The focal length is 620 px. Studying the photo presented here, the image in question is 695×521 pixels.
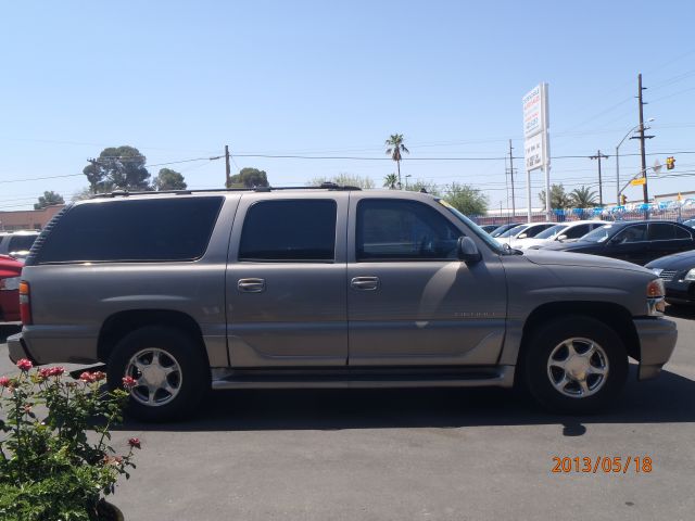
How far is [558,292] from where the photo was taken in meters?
5.11

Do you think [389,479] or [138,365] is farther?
[138,365]

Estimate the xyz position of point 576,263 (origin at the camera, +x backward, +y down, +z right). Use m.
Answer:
(-5.25, 0.02, 1.95)

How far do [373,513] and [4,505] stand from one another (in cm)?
201

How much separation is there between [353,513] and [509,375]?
6.87 feet

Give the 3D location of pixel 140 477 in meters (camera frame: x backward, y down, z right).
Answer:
(-4.24, 1.49, -1.43)

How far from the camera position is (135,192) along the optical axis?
575 cm

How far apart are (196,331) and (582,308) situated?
11.0 ft

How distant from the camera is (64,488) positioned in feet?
8.11

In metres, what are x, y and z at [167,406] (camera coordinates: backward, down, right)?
(-5.25, 1.25, -1.53)

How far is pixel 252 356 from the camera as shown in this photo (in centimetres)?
521

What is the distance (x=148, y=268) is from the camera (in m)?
5.27

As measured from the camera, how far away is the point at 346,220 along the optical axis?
17.4ft

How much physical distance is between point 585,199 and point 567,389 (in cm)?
7638

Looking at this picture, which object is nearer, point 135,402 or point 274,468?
point 274,468

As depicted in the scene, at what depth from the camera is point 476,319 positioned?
5105 mm

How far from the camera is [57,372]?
9.26ft

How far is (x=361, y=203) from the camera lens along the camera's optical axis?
5395mm

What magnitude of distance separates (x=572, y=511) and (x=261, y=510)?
6.01 ft

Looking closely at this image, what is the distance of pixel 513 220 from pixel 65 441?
50.7 meters

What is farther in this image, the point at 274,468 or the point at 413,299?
the point at 413,299
